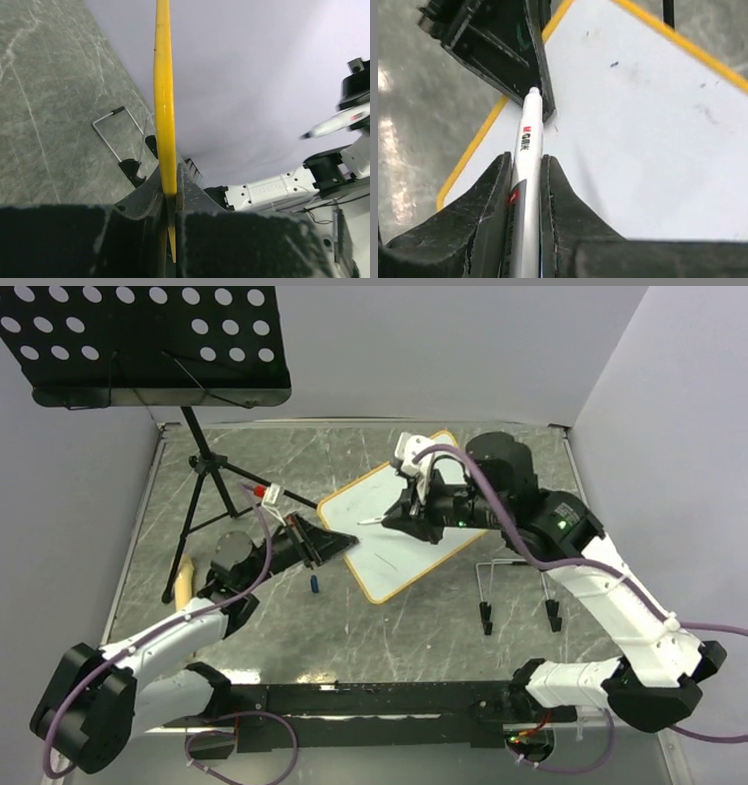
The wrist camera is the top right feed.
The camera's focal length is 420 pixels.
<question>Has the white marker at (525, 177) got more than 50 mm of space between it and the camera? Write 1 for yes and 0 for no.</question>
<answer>1</answer>
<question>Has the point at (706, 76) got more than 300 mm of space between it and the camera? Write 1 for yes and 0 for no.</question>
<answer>0</answer>
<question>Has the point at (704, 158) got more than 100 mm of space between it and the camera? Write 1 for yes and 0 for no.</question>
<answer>1</answer>
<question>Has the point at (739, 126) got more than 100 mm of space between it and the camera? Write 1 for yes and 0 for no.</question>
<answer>1</answer>
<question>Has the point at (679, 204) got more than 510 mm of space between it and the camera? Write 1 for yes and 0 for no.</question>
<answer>0</answer>
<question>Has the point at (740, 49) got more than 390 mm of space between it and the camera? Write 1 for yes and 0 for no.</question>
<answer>1</answer>
